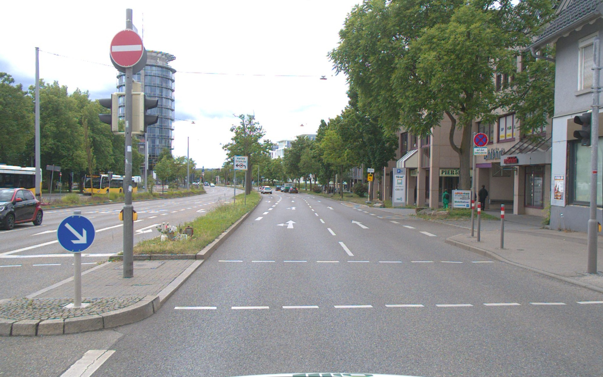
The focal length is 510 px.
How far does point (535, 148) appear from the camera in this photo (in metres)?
26.8

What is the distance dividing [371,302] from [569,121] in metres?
13.7

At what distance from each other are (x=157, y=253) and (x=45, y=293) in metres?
3.60

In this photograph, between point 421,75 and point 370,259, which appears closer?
point 370,259

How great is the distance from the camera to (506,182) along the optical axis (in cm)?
3781

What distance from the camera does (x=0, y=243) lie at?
14.9 meters

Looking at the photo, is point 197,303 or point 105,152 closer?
point 197,303

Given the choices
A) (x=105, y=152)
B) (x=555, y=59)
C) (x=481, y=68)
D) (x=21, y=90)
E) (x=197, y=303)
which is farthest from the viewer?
(x=105, y=152)

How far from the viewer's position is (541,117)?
21.6 meters

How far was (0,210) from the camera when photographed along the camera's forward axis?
750 inches

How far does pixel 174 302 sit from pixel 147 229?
13652mm

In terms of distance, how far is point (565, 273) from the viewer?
925cm

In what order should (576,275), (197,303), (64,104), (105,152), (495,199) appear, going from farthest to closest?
(105,152) → (64,104) → (495,199) → (576,275) → (197,303)

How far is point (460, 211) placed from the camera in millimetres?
25339

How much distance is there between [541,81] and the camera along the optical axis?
71.1ft

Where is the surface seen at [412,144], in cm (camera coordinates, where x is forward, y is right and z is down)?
(4552, 950, -346)

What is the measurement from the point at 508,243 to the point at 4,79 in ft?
176

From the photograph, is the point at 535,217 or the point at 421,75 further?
the point at 535,217

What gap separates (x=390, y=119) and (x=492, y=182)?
14.1 meters

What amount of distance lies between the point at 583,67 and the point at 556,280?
10.7 metres

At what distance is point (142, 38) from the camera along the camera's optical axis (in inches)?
329

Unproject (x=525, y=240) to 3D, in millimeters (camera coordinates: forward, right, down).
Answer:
(14236, 6163, 1470)

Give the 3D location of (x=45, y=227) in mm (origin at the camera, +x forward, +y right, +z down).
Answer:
(21170, -10899, 1690)
